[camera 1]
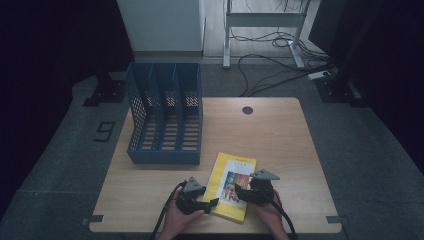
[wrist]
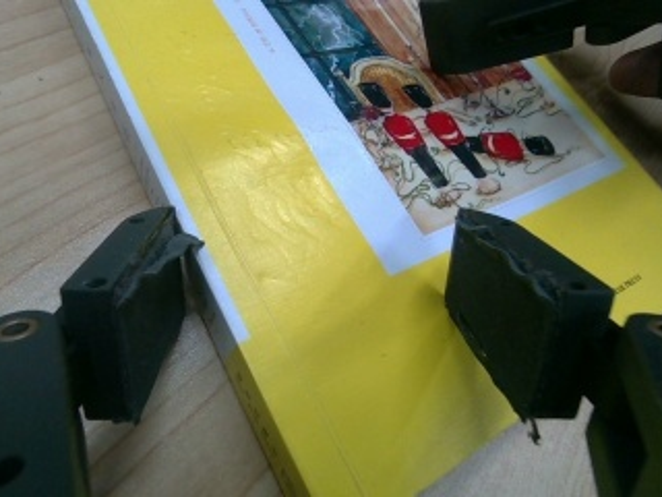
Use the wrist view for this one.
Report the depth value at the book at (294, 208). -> 0.109 m.
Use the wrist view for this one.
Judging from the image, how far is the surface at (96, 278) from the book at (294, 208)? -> 0.054 m.
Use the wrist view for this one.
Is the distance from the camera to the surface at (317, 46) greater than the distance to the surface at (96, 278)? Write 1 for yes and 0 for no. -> 1
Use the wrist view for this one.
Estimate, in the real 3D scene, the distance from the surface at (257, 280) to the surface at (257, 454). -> 0.037 m.
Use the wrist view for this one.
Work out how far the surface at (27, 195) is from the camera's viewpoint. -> 0.103 m.
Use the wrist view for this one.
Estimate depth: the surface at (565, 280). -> 0.073 m.
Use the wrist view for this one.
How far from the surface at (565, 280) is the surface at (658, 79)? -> 0.134 m.
